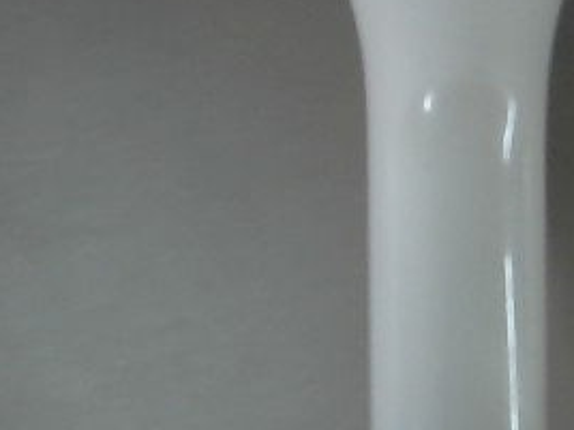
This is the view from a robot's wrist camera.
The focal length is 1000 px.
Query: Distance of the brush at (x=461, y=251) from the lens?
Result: Approximately 128 millimetres.
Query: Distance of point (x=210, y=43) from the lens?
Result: Approximately 209 millimetres.
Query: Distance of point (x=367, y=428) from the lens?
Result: Approximately 237 millimetres.
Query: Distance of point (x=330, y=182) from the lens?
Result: Approximately 217 millimetres.
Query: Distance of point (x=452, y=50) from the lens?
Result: Approximately 126 millimetres.
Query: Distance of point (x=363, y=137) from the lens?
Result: Approximately 213 millimetres.
